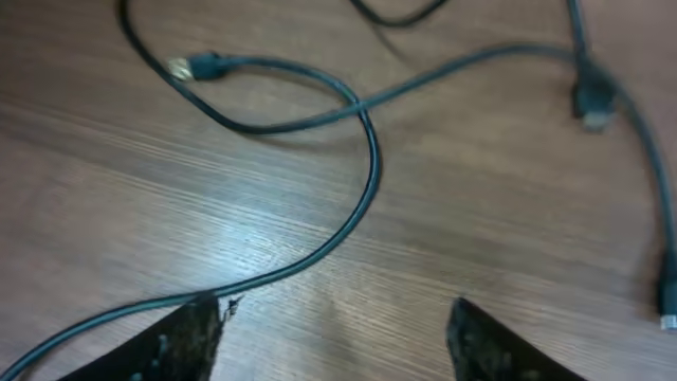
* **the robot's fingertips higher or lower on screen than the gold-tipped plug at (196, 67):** Lower.
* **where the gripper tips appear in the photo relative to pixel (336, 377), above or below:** Above.
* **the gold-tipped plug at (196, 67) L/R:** Left.
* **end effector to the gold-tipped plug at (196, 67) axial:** 6.6 inches.
